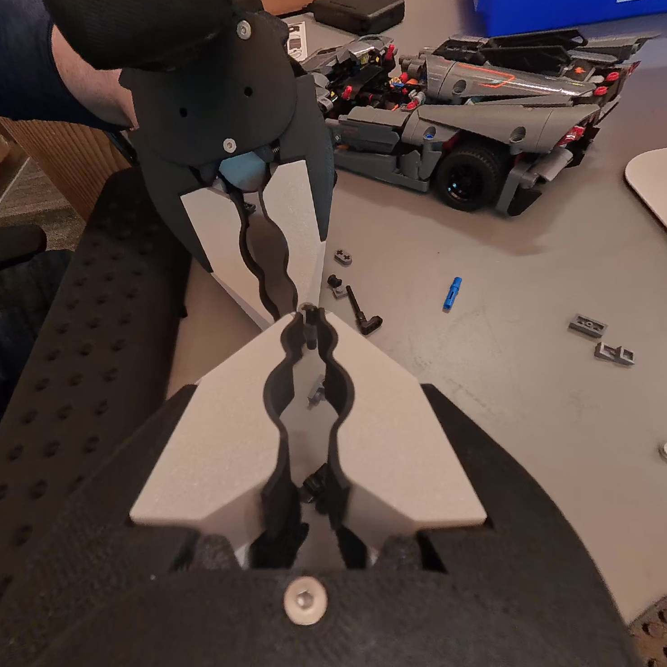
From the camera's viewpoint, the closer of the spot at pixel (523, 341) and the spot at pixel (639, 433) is the spot at pixel (639, 433).
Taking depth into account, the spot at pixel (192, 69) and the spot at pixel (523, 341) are 21 cm apart.
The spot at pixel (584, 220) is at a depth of 26 cm.
